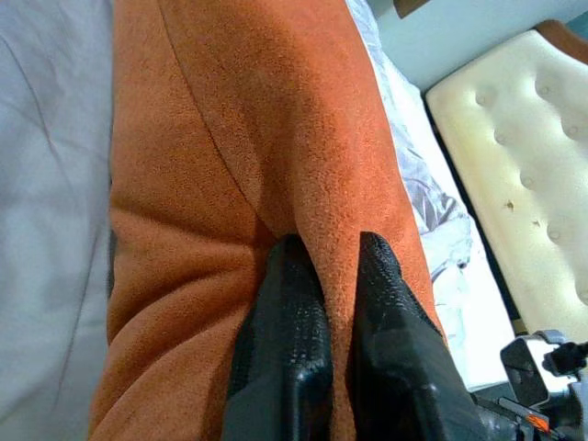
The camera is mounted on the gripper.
Operator: When you look at this photo, can you tell me which of the two, point <132, 16> or point <264, 62>, is positioned farther away from the camera that took it?
A. point <132, 16> B. point <264, 62>
Robot: A
Operator: What's the depth of point <423, 289> in this frame?
A. 6.8 inches B. 4.7 inches
Robot: B
Operator: Which is at less depth: point <295, 15> or point <75, 57>?
A. point <75, 57> B. point <295, 15>
Robot: B
Operator: How far do you reckon point <132, 16> is from point <75, 57>?
A. 3.5 inches B. 1.8 inches
Robot: A
Operator: In three-dimensional space, how far apart are point <264, 62> and point <423, 289>?
A. 5.5 inches B. 3.3 inches
Robot: B
Operator: How far is point <229, 158> to point <295, 15>?
A. 0.9 inches B. 1.7 inches C. 5.7 inches D. 3.1 inches
Robot: B
Operator: Is point <186, 324> in excess of 6 inches from the lens?
A. Yes B. No
Robot: B
Operator: What's the camera depth reading for point <229, 158>?
A. 6.6 inches B. 10.7 inches C. 17.3 inches D. 4.1 inches
Robot: D
